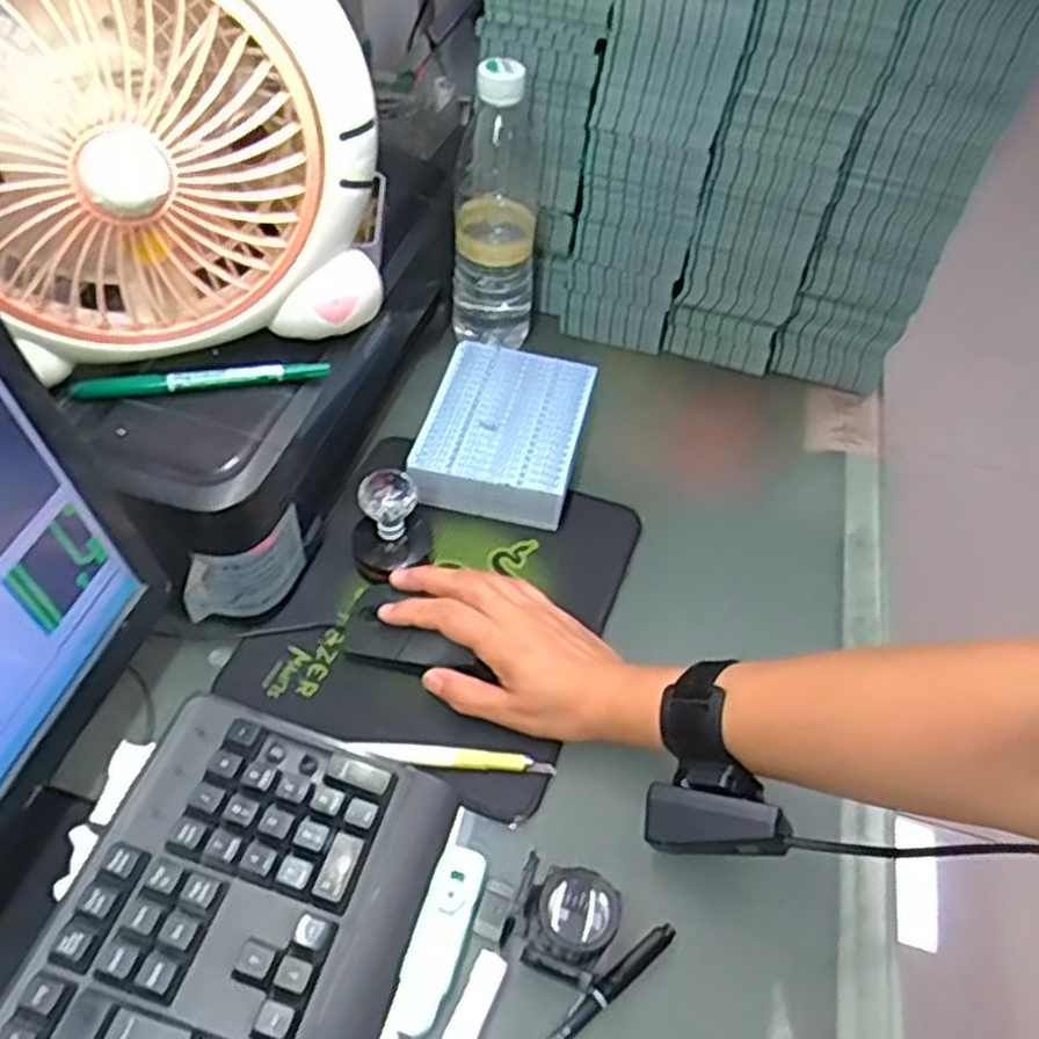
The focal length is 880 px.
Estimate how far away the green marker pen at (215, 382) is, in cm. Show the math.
Edges: (68, 392), (331, 368)
True size across the line of sight ≈ 15.4 cm
Size in pixels = √((331 − 68)² + (392 − 368)²) = 264 px
Distance from the camera = focal length × true size ÷ size in pixels = 880 × 15.4 ÷ 264 = 51.3 cm
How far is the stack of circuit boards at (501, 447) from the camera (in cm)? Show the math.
Edges: (515, 349), (478, 516)
True size across the line of sight ≈ 12.8 cm
Size in pixels = √((515 − 478)² + (516 − 349)²) = 171 px
Distance from the camera = focal length × true size ÷ size in pixels = 880 × 12.8 ÷ 171 = 65.9 cm
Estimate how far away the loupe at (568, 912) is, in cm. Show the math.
Edges: (584, 867), (539, 971)
True size across the line of sight ≈ 5.5 cm
Size in pixels = √((584 − 539)² + (971 − 867)²) = 113 px
Distance from the camera = focal length × true size ÷ size in pixels = 880 × 5.5 ÷ 113 = 42.8 cm
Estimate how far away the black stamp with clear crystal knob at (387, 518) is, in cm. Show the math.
Edges: (385, 468), (385, 582)
True size across the line of sight ≈ 7.3 cm
Size in pixels = 582 − 468 = 114 px
Distance from the camera = focal length × true size ÷ size in pixels = 880 × 7.3 ÷ 114 = 56.4 cm
